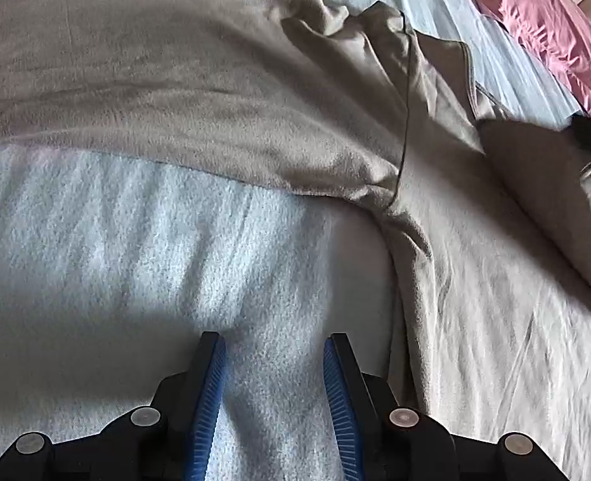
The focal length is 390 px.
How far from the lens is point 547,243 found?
248 millimetres

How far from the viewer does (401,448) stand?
0.237 feet

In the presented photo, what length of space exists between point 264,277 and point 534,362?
0.176 meters

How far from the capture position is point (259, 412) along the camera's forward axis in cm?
11.4

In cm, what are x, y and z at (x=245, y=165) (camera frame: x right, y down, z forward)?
(-1.9, -2.8, 14.4)

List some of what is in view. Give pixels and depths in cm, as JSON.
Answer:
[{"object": "bed", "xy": [19, 289], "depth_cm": 9.1}]

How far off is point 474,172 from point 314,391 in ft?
0.564

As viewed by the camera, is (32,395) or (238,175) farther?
(238,175)

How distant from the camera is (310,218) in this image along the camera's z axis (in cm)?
15.0

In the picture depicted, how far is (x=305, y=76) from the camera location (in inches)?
7.06

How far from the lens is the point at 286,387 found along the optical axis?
0.398 feet

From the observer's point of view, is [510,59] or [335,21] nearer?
[335,21]

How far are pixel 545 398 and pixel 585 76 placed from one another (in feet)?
2.235

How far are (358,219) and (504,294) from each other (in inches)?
4.16

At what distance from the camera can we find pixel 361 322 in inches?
5.70

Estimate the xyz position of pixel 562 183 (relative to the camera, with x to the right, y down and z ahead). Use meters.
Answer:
(0.167, -0.035, 0.199)

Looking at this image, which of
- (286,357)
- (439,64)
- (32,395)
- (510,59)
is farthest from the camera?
(510,59)

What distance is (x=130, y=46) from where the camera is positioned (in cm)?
13.9
